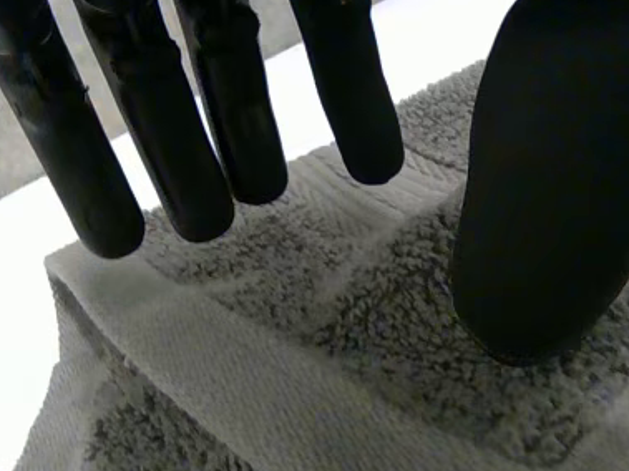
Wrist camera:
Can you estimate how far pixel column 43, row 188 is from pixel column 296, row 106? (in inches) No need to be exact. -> The segment joining pixel column 296, row 106 and pixel column 43, row 188 has a length of 8 inches.
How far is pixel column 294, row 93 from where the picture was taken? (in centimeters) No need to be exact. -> Pixel column 294, row 93 lies at roughly 48 centimeters from the camera.
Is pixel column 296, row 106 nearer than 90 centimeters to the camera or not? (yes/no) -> Yes.
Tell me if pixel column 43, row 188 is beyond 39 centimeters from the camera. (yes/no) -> Yes.
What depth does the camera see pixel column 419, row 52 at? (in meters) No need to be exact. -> Pixel column 419, row 52 is at a depth of 0.45 meters.
